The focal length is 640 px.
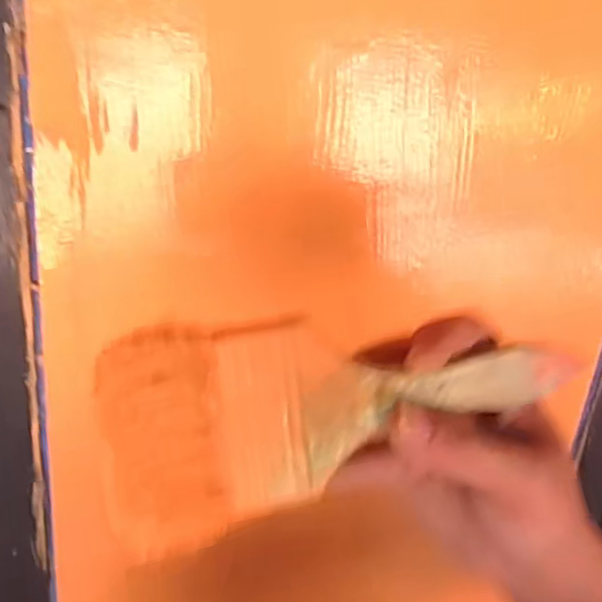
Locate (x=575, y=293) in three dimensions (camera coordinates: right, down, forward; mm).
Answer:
(199, -6, 463)

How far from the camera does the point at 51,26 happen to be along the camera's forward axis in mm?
336

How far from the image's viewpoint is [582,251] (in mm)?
455

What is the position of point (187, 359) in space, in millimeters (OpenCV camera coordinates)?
(-38, 20, 213)

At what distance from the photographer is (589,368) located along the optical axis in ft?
1.517

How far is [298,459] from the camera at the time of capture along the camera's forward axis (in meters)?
0.231

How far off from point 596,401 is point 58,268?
0.382 meters

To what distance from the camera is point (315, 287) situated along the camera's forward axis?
0.432 meters

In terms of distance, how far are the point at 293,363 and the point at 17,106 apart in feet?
0.772

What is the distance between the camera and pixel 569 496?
25.6cm

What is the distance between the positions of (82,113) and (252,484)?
23.6 cm

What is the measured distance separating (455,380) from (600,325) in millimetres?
258

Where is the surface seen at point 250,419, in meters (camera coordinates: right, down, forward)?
(-0.018, 0.041, 0.222)

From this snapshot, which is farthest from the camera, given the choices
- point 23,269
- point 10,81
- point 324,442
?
point 23,269

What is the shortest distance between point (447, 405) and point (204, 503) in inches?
3.87

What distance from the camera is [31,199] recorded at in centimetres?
36.8

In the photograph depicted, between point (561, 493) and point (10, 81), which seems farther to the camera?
point (10, 81)

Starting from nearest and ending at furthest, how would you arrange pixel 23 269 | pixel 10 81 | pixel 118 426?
pixel 118 426
pixel 10 81
pixel 23 269

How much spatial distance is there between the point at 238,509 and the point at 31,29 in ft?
0.887

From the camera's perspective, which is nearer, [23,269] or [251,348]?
[251,348]

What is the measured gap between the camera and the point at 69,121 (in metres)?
0.355

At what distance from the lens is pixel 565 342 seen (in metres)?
0.473

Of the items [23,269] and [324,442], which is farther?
[23,269]
